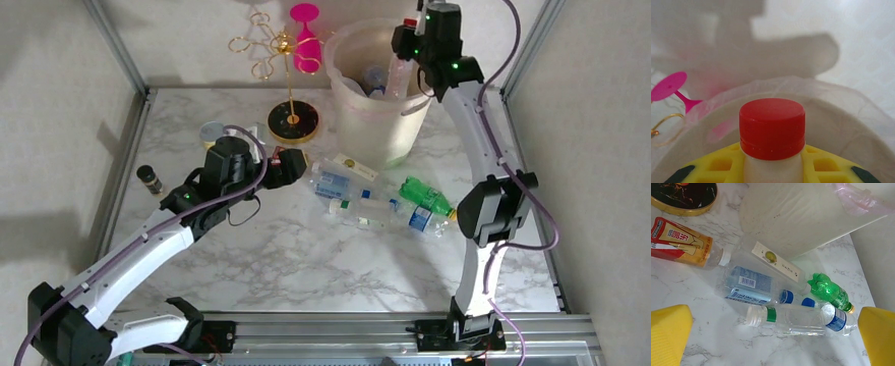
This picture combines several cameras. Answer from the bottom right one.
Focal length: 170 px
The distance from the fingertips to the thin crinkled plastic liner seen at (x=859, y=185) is two hundred five millimetres.
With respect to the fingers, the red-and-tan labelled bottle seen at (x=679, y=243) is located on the left.
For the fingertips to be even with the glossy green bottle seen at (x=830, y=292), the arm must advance two hundred seventy-three millimetres.
